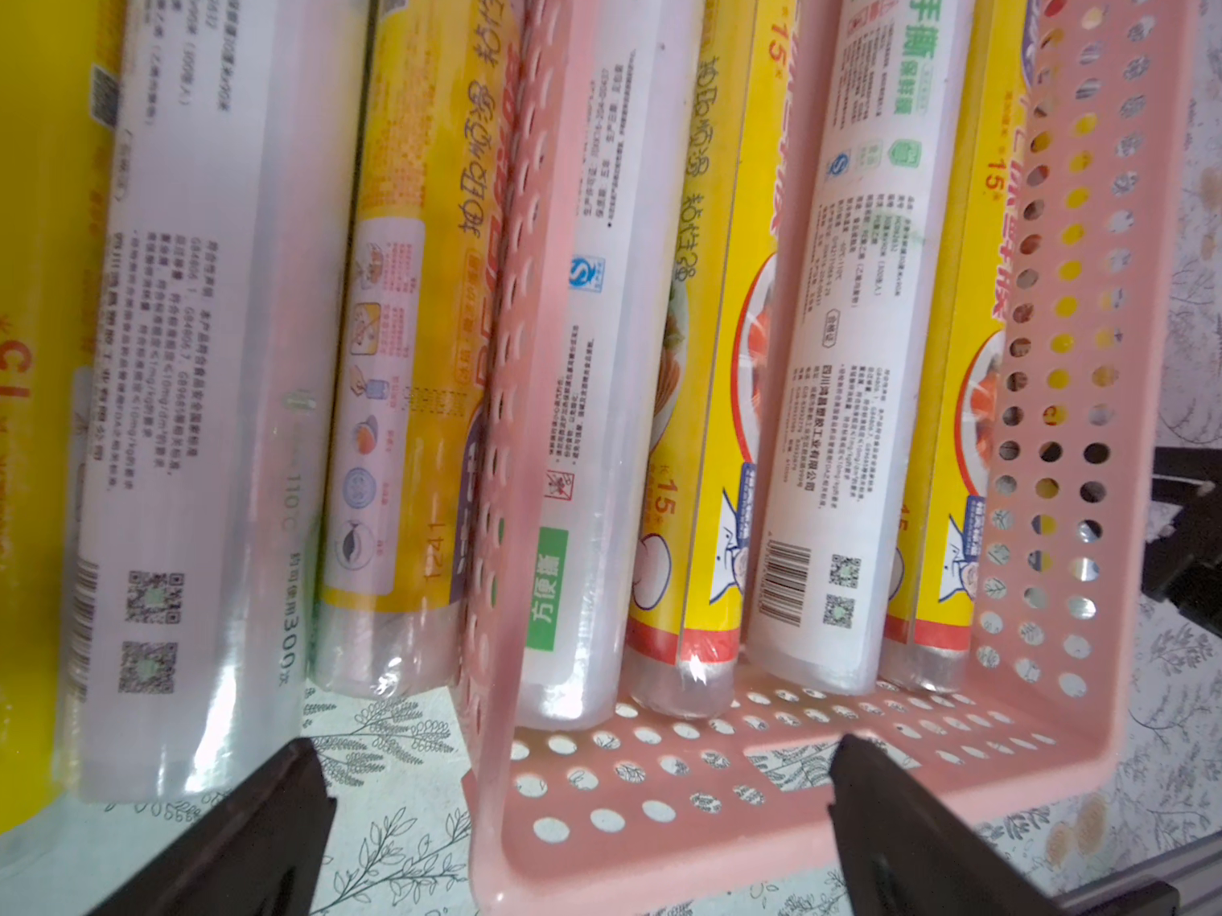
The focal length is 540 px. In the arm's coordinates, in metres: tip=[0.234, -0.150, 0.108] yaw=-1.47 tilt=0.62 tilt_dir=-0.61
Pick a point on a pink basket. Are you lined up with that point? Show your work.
Pink basket: at (630, 817)
Spot straight below the gripper: (499, 641)
Gap right in the image ~ 0.025 m
Gap up in the image ~ -0.037 m
Image right, in the arm's axes = (cos(yaw), sin(yaw)) = (cos(-1.47), sin(-1.47)) = (0.101, -0.995)
Image up, in the arm's axes = (-sin(yaw), cos(yaw)) = (0.995, 0.101)
Move = gap right * image right + gap up * image up = 0.025 * (0.101, -0.995) + (-0.037) * (0.995, 0.101) = (-0.034, -0.029) m
Target = tip + move = (0.234, -0.150) + (-0.034, -0.029) = (0.200, -0.179) m
Distance to move = sqrt((-0.034)**2 + (-0.029)**2) = 0.045 m
Lined up (within 0.02 m)? 0.045 >= 0.02, so no
